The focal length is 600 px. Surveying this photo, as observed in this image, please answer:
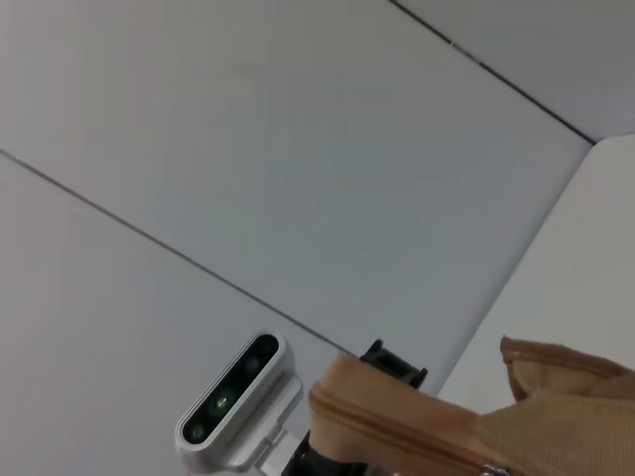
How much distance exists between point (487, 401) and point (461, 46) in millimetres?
421

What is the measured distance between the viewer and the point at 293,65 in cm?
71.4

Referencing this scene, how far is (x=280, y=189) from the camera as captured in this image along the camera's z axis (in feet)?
2.386

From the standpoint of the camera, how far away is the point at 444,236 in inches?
30.28

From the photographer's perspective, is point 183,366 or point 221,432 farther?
point 183,366

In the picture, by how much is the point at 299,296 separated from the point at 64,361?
28.3 centimetres

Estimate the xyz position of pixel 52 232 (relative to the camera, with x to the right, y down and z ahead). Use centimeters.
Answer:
(-31.0, -0.8, 69.0)

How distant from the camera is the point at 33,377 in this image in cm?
70.3

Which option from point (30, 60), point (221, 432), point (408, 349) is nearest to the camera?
point (221, 432)

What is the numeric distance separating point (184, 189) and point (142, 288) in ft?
0.414

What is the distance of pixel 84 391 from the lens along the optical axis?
714 mm

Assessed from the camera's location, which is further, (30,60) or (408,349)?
(408,349)

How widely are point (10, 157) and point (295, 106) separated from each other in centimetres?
32.4

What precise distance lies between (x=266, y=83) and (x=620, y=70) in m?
0.387

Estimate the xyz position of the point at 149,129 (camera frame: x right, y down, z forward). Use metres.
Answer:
(-0.201, -0.127, 0.695)

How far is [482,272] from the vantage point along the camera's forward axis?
78.3cm

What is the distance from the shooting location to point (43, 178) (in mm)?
683

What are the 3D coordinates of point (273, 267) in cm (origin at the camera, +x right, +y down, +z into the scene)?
(-6.2, 3.4, 73.6)

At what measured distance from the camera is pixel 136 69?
0.686 metres

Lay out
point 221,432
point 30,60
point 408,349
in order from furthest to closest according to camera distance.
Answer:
point 408,349, point 30,60, point 221,432

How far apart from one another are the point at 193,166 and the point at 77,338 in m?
0.243

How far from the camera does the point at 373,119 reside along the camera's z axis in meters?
0.738

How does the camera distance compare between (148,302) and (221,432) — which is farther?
(148,302)
